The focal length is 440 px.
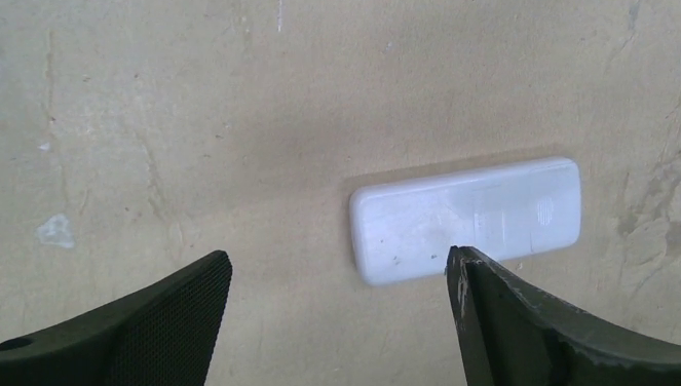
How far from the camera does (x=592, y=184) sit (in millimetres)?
263

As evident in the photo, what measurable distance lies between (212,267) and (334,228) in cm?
11.5

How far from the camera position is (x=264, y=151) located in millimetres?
229

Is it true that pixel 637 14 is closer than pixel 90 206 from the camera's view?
No

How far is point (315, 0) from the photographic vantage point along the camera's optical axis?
0.714 feet

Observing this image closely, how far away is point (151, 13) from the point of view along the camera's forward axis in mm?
208

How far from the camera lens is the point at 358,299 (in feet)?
0.837

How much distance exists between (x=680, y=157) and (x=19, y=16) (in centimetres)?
37.3

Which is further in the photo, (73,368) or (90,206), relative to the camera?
(90,206)

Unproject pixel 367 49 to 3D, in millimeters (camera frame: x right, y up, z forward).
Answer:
(14, 74, 226)

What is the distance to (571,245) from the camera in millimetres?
270

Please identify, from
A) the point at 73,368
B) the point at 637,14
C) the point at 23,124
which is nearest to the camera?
the point at 73,368

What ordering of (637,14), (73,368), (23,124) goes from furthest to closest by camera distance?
(637,14) → (23,124) → (73,368)

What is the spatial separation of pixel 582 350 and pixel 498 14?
0.689 ft

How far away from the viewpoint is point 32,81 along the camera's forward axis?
20.7cm

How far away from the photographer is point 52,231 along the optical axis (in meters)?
0.223

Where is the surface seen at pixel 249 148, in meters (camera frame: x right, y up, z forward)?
(-0.046, 0.023, 0.228)

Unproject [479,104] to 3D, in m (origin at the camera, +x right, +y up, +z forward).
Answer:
(0.078, 0.050, 0.241)

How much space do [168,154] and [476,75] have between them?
0.167 meters

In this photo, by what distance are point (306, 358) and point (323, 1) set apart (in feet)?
0.641

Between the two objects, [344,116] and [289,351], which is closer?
[344,116]

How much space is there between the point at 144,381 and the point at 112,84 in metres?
0.162

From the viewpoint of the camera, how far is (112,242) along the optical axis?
0.748 feet
